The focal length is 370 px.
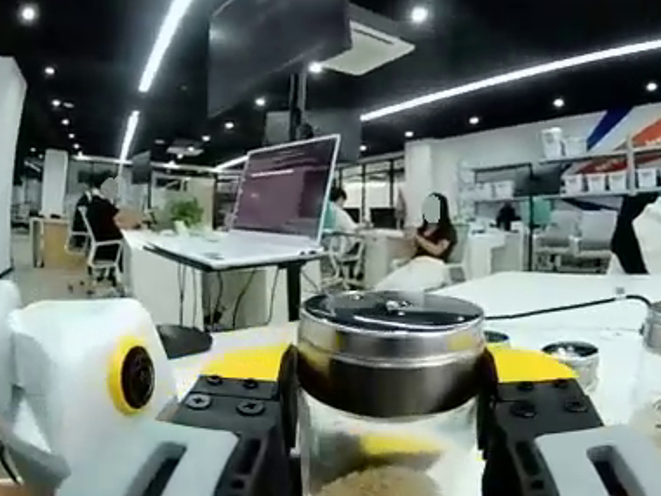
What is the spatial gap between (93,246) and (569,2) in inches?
190.58

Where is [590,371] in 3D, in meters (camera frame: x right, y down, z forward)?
(0.160, 0.089, 0.184)

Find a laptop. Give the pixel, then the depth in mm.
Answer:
(282, 197), 816 mm

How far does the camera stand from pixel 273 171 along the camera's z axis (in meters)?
0.86

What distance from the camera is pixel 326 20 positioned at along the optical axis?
1.918ft

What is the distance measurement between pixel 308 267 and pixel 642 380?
2.11m

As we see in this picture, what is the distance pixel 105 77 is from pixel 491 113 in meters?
5.73

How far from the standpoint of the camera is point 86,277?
11.246 ft

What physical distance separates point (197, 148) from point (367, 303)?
6.36 meters

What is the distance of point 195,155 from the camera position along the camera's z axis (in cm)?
597.2

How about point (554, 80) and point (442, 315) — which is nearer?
point (442, 315)

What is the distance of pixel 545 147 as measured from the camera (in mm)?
4403

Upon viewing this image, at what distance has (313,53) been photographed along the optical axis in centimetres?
62.3

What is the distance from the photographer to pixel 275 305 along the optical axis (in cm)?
209.2

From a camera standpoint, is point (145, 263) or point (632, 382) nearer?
point (632, 382)

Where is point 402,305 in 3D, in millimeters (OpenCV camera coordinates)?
(20, 17, 104)

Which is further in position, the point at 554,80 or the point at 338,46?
the point at 554,80

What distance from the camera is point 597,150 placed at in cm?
386.5
